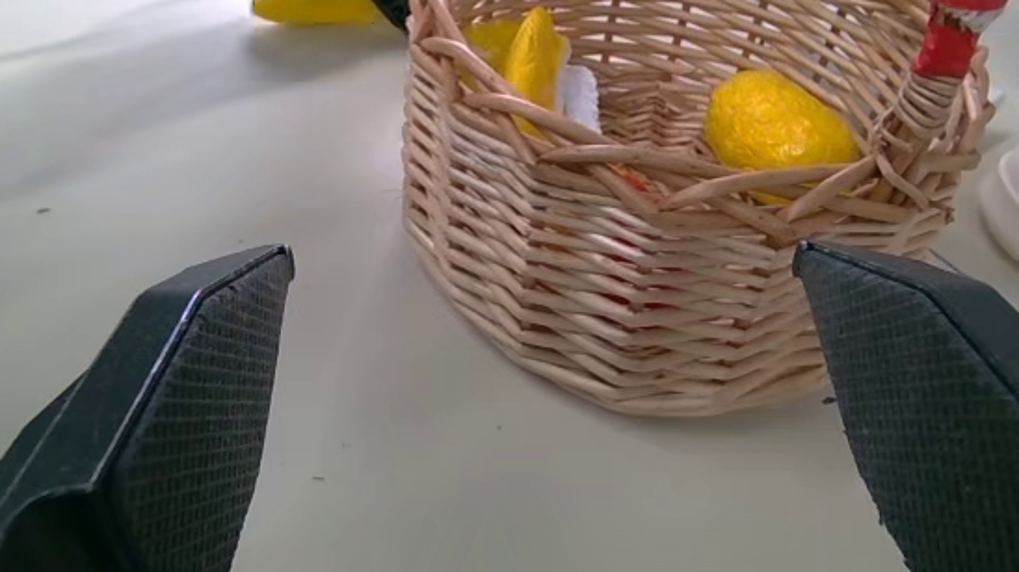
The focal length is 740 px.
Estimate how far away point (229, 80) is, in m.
0.345
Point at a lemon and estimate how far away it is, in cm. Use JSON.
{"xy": [767, 123], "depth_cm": 28.9}
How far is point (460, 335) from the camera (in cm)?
24.5
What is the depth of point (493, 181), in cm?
20.4
